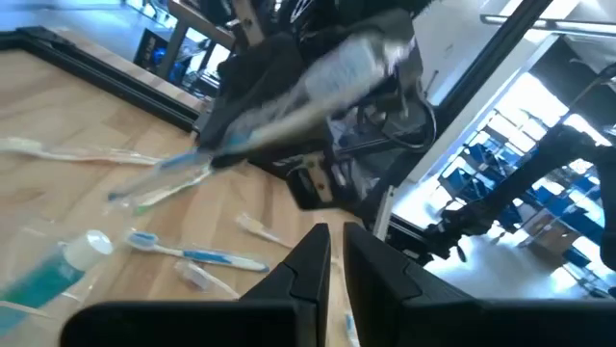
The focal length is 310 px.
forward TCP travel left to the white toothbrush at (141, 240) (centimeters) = 19.4
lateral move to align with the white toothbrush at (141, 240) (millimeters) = left 193
